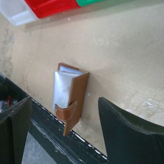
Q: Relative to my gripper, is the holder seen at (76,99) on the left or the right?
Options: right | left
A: right
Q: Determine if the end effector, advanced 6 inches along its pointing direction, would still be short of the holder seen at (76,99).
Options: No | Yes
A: No
